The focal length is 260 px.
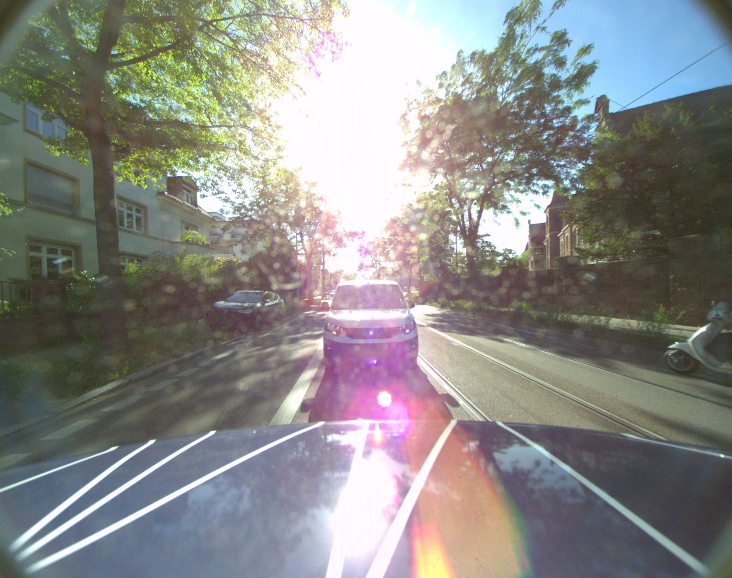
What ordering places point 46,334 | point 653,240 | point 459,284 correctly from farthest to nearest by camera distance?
point 459,284
point 653,240
point 46,334

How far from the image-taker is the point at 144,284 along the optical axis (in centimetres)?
1060

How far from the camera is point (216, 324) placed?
31.0 feet

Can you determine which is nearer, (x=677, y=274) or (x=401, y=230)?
(x=677, y=274)

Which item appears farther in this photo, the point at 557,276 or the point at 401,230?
the point at 401,230

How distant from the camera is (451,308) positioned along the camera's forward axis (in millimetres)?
18598

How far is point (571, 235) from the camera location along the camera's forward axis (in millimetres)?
42410

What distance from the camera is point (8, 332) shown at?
608cm

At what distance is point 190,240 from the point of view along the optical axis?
820 inches

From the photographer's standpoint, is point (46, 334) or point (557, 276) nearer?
point (46, 334)

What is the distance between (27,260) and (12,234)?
1061mm

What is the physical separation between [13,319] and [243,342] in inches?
204

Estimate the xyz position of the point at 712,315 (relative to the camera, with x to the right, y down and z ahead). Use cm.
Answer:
(1004, 69, 747)

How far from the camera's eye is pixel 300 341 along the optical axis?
853 centimetres

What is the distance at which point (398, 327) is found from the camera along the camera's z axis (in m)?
4.55

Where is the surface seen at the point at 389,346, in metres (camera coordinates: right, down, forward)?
(0.37, 0.91, 4.26)

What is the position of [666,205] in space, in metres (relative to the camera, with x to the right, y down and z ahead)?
(12.95, -3.74, 11.13)

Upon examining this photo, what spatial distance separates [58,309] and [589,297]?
19.0 metres

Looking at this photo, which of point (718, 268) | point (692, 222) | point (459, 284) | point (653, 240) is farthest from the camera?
point (459, 284)

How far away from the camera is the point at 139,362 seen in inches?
208

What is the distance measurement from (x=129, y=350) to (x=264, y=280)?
22.8 meters

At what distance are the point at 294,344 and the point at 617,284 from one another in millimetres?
12602

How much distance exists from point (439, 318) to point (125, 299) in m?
15.4
